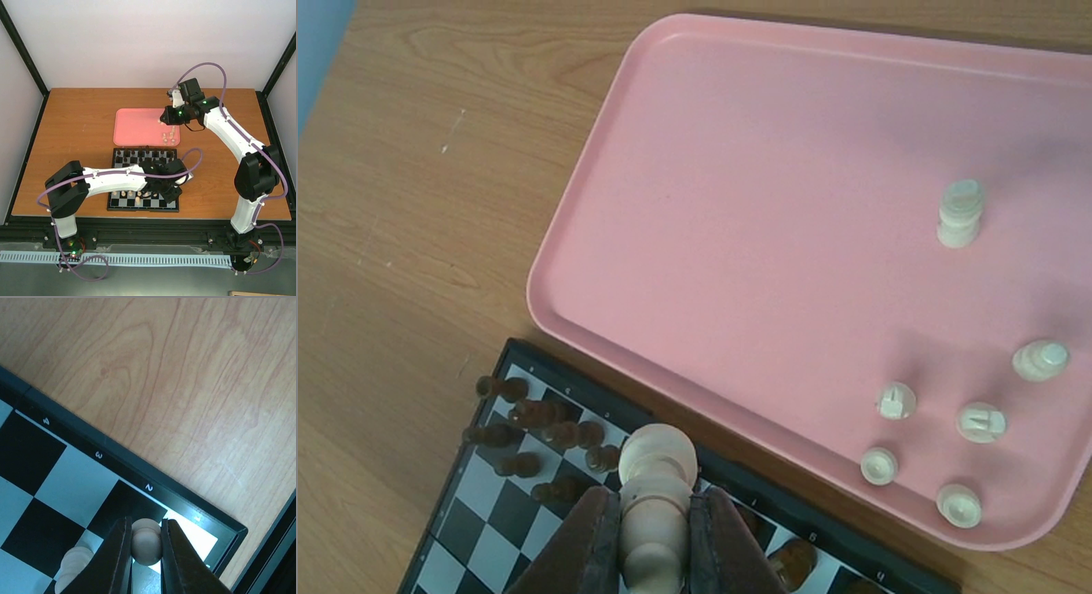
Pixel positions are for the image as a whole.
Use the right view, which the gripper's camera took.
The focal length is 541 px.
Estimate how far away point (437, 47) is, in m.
0.467
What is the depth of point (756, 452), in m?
0.283
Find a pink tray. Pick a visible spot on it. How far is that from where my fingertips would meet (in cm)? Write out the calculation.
Where the fingertips would meet: pixel (658, 519), depth ≈ 9.5 cm
Pink tray: pixel (762, 180), depth ≈ 30.6 cm
Forward = object depth − fingertip depth = 30.6 − 9.5 = 21.1 cm
Right of the fingertips ≈ 6.2 cm
Down from the fingertips ≈ -11.8 cm
Total distance = √(forward² + right² + down²) = √(21.1² + 6.2² + (-11.8)²) = 25.0 cm
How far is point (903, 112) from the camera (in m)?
0.277
